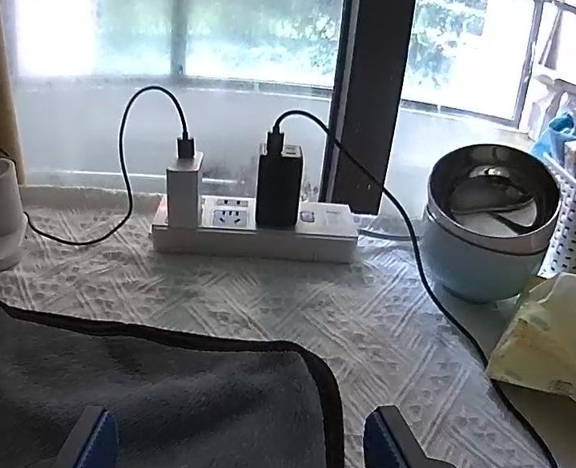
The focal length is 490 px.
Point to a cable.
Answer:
(514, 411)

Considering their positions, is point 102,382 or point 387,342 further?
point 387,342

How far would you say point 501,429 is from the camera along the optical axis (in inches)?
11.65

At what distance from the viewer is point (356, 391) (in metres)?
0.32

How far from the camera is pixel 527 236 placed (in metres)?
0.36

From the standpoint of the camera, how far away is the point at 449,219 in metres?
0.38

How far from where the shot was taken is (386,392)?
0.32 meters

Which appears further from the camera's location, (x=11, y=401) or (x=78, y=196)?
(x=78, y=196)

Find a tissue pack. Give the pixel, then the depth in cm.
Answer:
(568, 353), 29.2 cm

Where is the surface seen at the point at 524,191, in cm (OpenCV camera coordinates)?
(21.1, -4.2, 40.4)

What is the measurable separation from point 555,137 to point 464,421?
29.9 centimetres

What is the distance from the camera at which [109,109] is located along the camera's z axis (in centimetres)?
59.6

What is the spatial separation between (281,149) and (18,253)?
0.837ft

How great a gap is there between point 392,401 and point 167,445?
15.1cm

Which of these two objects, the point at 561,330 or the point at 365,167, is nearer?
the point at 561,330

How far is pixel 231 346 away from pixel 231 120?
370 millimetres

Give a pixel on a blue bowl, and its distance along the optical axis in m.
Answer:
[488,225], 0.390 m

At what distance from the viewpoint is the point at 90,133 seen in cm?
60.7

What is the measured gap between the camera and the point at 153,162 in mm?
640

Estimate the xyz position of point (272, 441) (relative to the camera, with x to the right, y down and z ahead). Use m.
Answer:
(-0.007, 0.119, 0.266)
